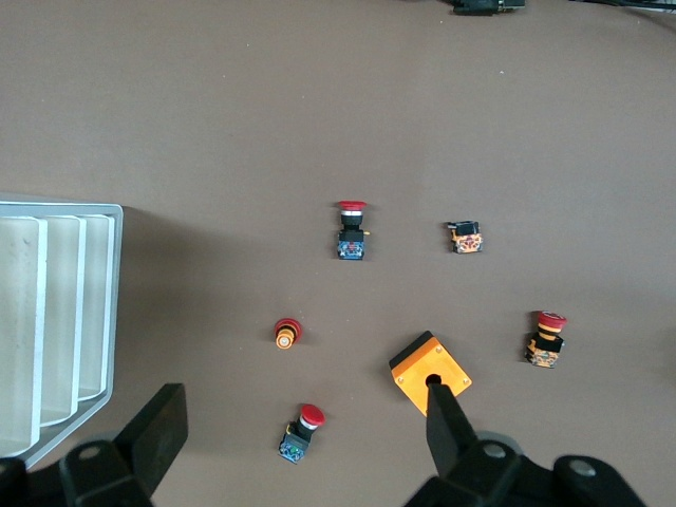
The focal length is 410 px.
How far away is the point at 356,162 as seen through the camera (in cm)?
56.4

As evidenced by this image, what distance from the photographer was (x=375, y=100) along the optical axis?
55.5 centimetres

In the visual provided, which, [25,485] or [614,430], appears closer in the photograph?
[25,485]

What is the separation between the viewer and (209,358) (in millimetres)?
594

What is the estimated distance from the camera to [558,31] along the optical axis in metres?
0.547

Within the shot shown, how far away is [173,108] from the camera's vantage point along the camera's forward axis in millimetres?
551

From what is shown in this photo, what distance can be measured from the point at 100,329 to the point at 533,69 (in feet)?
2.266

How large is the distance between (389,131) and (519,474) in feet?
1.685

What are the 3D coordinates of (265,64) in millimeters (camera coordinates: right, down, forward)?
(-101, -259, 546)

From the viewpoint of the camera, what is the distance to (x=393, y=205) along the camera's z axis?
22.53 inches

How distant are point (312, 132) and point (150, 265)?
0.963 ft

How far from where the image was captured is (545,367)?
1.986ft

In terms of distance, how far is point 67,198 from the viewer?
562 millimetres

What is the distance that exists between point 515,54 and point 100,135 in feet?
1.886

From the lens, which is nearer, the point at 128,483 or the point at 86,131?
the point at 128,483

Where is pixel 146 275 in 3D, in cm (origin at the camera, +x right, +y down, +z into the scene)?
(-27.6, 2.4, 57.8)

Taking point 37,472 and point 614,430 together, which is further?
point 614,430
